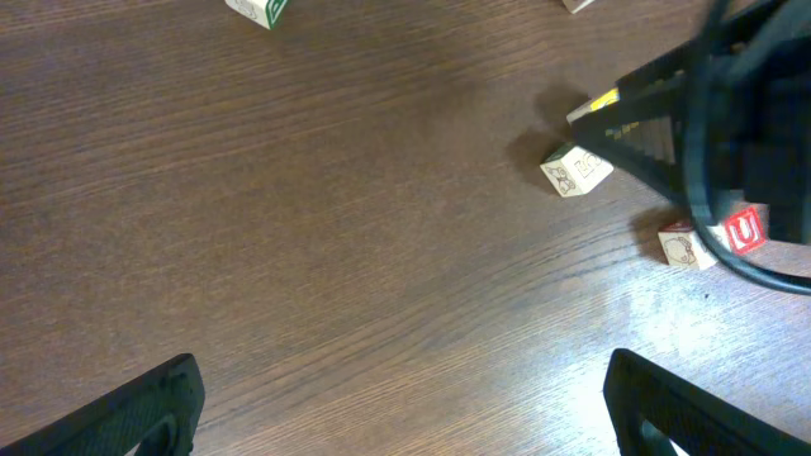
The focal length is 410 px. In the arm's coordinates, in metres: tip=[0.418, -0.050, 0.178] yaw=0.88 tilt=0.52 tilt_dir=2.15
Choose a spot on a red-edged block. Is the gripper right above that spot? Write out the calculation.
Red-edged block: pixel (741, 226)
Where the gripper would land: (358, 288)
Gap right in the image ≈ 0.284 m
Gap up in the image ≈ 0.047 m
Image right, in the arm's axes = (cos(yaw), sin(yaw)) = (cos(0.88), sin(0.88)) = (0.637, 0.771)
Image up, in the arm's axes = (-sin(yaw), cos(yaw)) = (-0.771, 0.637)
Move = gap right * image right + gap up * image up = 0.284 * (0.637, 0.771) + 0.047 * (-0.771, 0.637) = (0.145, 0.249) m
Target = tip + move = (0.418, -0.050) + (0.145, 0.249) = (0.563, 0.199) m
Distance to move = sqrt(0.145^2 + 0.249^2) = 0.288 m
Lined up (within 0.02 m)? 0.288 >= 0.02, so no
